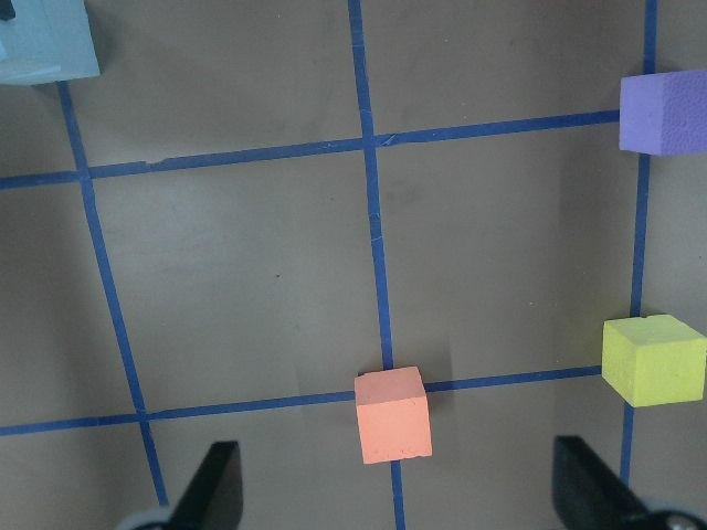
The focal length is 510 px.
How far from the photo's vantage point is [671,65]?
0.42 meters

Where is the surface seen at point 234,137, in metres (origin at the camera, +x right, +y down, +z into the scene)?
(-0.105, -0.104, 0.429)

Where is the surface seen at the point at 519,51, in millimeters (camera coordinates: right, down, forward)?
(130, -171, 415)

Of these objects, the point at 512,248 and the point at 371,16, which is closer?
the point at 371,16

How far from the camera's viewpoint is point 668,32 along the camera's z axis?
1.355 ft

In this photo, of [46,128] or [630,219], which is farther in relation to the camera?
[630,219]

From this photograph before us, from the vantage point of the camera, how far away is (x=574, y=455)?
0.433 feet

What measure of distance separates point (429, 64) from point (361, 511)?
0.45 meters

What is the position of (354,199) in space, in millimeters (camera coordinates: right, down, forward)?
(-5, -54, 445)

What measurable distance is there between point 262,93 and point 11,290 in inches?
11.49

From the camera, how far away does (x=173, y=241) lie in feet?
1.49

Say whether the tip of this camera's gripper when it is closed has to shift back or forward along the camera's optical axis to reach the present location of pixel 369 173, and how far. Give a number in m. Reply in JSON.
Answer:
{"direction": "forward", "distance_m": 0.280}

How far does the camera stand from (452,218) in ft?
1.48

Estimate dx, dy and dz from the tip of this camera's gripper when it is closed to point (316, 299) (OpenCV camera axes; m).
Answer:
(-0.051, -0.025, 0.311)

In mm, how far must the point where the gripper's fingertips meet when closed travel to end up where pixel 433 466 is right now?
399

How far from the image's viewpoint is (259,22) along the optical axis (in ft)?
1.33

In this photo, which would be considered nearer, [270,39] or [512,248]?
[270,39]

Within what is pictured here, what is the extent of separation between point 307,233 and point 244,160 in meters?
0.08

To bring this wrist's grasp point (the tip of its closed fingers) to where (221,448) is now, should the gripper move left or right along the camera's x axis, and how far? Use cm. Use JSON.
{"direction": "left", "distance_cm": 4.8}

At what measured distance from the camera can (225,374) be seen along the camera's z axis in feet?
1.61

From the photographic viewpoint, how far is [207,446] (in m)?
0.51

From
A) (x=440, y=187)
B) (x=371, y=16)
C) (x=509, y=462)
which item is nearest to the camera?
(x=371, y=16)

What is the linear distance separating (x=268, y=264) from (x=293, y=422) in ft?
0.54

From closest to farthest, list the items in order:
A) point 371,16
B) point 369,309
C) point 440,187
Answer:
point 371,16 < point 440,187 < point 369,309

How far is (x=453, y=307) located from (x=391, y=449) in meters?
0.14

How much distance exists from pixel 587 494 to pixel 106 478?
53.2 cm

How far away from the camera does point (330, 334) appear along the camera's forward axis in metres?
0.48
